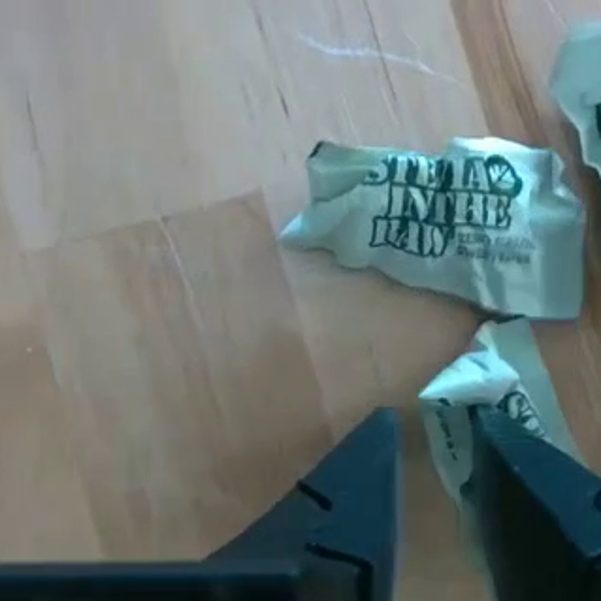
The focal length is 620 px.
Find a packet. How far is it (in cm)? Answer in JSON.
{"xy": [458, 219], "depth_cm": 10.4}
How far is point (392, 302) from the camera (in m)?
0.110
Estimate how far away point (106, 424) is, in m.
0.106
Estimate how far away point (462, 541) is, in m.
0.110
